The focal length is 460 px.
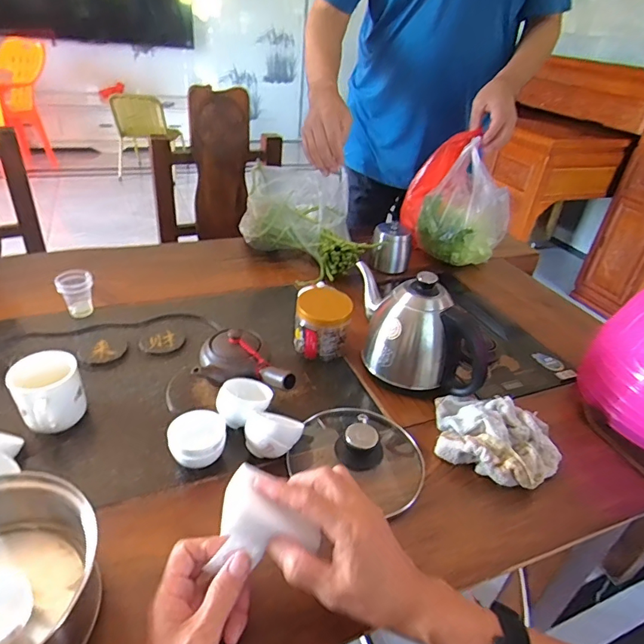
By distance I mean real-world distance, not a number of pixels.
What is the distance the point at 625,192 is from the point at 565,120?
507 millimetres

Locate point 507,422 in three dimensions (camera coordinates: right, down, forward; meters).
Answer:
(0.230, 0.124, 0.570)

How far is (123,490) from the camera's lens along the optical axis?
1.598 feet

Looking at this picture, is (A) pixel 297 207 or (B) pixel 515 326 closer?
(B) pixel 515 326

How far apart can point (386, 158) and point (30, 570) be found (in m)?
1.078

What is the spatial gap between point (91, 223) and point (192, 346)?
7.508 feet

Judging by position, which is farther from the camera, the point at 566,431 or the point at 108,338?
the point at 108,338

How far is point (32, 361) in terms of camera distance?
0.533m

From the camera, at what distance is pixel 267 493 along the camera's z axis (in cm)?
37.1

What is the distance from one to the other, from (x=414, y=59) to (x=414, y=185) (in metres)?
0.270

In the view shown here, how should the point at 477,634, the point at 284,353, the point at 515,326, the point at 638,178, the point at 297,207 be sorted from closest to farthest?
1. the point at 477,634
2. the point at 284,353
3. the point at 515,326
4. the point at 297,207
5. the point at 638,178

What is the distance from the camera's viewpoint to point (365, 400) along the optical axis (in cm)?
65.9

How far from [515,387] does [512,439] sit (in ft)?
0.488

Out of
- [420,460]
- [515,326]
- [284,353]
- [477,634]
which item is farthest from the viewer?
[515,326]

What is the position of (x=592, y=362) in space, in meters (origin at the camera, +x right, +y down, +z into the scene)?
(0.402, 0.060, 0.682)

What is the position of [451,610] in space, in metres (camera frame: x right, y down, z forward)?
(0.099, 0.221, 0.351)

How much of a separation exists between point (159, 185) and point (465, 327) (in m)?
1.123

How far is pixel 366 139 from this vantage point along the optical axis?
1.159 metres

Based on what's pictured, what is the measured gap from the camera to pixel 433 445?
0.578 metres

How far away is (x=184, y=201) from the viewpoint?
1.459 metres

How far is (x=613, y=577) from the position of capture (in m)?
1.182

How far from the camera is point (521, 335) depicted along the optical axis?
808mm

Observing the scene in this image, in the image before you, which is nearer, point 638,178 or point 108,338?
point 108,338
